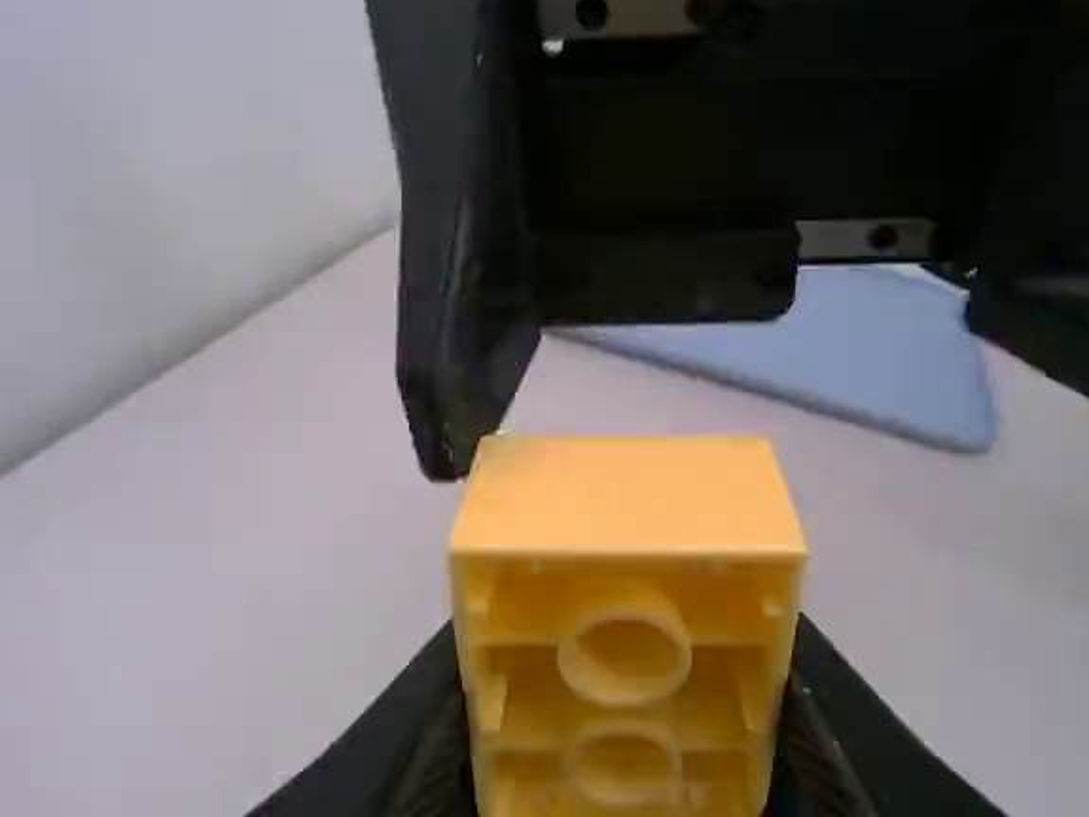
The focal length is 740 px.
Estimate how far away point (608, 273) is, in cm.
14.3
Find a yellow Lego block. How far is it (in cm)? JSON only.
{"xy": [629, 569], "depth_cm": 6.7}
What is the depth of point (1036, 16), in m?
0.115
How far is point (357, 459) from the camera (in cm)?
43.5
